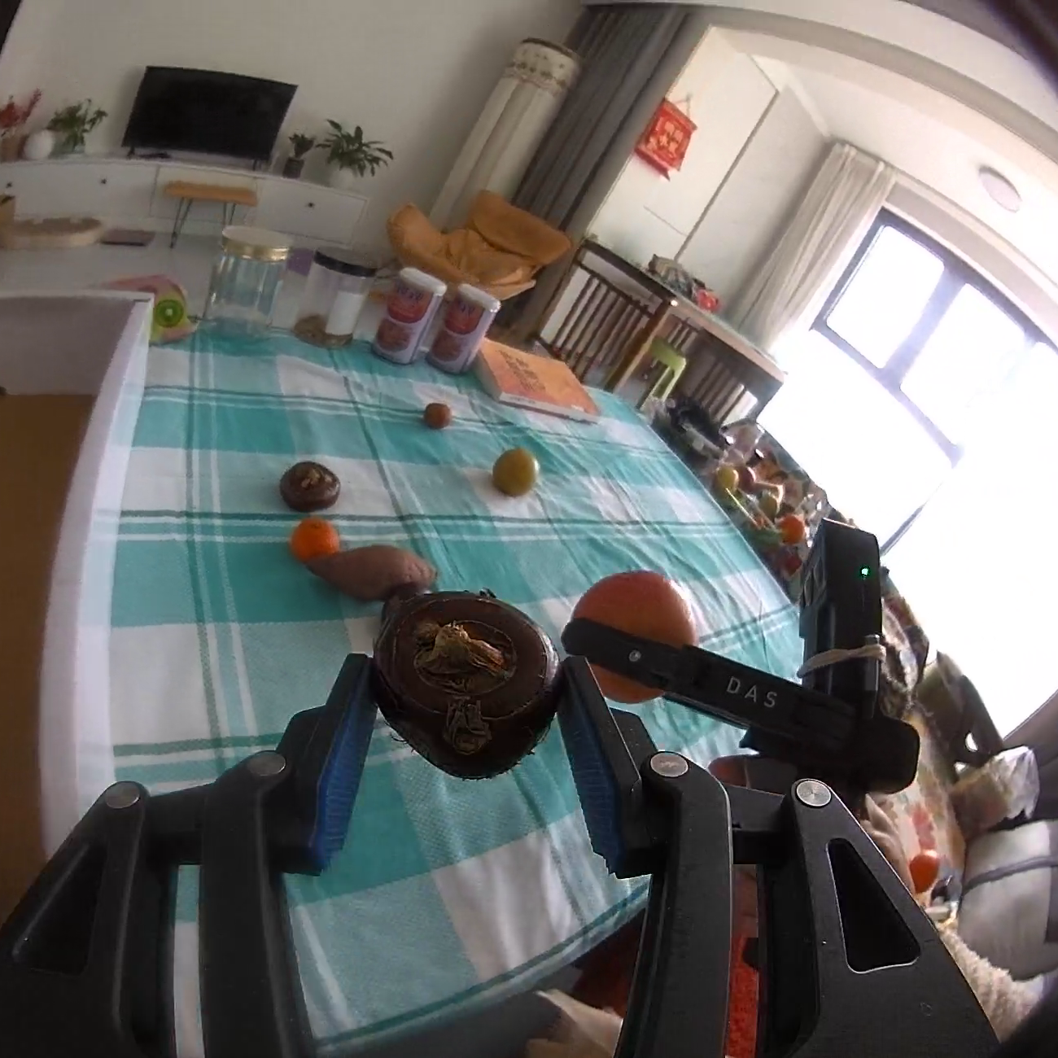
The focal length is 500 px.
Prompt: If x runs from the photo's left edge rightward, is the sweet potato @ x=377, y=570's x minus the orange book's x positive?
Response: No

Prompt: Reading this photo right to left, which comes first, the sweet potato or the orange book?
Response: The orange book

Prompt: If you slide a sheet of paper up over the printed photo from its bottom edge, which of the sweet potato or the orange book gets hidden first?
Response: The sweet potato

